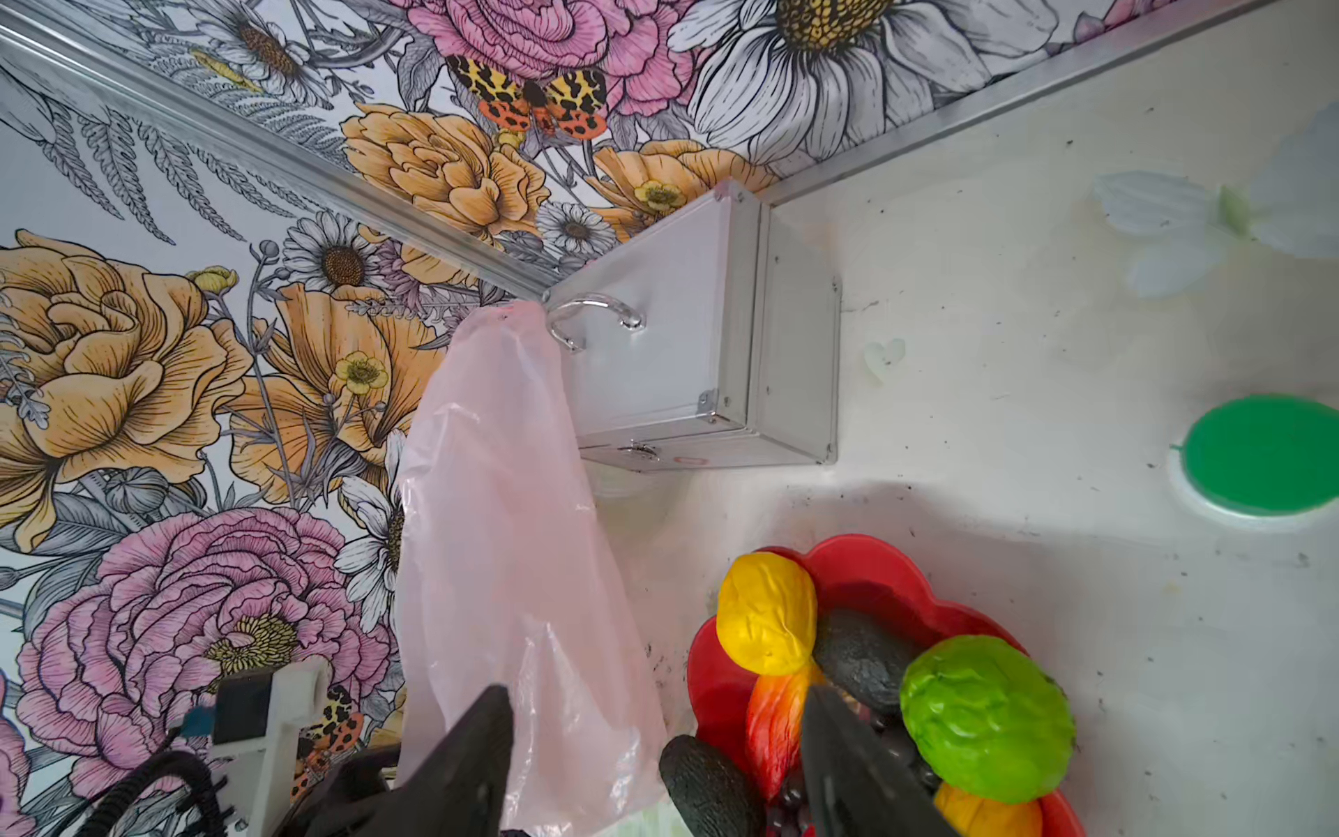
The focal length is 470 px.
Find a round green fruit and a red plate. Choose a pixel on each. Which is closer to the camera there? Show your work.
Round green fruit: pixel (987, 719), depth ≈ 21.1 cm
Red plate: pixel (867, 579), depth ≈ 33.2 cm
Comparison: 21.1 < 33.2
Answer: round green fruit
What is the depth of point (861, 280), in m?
0.41
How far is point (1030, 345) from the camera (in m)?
0.31
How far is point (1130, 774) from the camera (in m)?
0.24
